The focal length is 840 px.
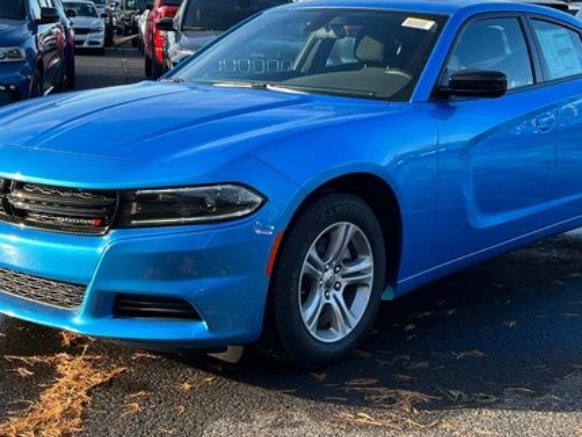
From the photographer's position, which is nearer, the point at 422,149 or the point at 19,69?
the point at 422,149

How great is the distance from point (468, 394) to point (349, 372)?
1.70ft

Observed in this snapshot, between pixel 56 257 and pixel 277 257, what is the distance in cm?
85

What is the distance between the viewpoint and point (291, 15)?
5.06 meters

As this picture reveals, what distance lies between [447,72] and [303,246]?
1.44 m

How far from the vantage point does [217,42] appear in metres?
5.24

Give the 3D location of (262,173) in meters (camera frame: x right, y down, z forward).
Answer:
(-0.11, -0.18, 3.25)

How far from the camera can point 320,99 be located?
13.3ft

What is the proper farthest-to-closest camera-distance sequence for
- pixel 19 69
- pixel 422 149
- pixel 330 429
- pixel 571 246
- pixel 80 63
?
pixel 80 63 > pixel 19 69 > pixel 571 246 > pixel 422 149 > pixel 330 429

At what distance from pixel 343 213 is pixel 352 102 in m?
0.72

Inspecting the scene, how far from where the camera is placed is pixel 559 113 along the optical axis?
4873mm

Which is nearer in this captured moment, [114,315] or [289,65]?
[114,315]

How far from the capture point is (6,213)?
3.45 metres

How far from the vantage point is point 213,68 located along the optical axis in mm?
4862

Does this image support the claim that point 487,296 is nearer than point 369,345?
No

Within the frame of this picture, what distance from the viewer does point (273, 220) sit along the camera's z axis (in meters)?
3.24

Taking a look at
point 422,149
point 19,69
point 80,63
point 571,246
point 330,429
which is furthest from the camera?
point 80,63

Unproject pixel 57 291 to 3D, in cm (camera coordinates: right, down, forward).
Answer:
(-92, 29, 335)

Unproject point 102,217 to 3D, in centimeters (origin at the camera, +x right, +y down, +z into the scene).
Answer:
(-72, 0, 322)

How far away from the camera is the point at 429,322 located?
434 centimetres

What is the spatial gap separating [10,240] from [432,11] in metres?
2.57

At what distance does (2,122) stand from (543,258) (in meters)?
3.62

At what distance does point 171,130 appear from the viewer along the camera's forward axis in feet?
11.5
